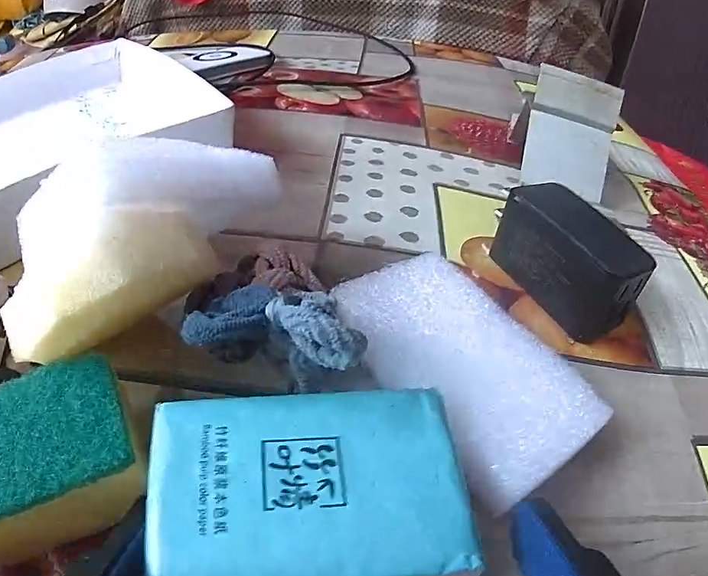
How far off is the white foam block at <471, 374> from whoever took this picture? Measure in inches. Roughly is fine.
5 inches

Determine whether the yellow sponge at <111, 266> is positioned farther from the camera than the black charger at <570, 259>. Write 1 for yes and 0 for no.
0

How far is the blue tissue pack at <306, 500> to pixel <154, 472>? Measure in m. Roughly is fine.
0.03 metres

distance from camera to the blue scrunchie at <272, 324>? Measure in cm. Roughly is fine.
11 centimetres

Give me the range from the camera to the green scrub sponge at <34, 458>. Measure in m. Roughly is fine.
0.09 metres

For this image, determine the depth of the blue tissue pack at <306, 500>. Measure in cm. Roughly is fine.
9 centimetres

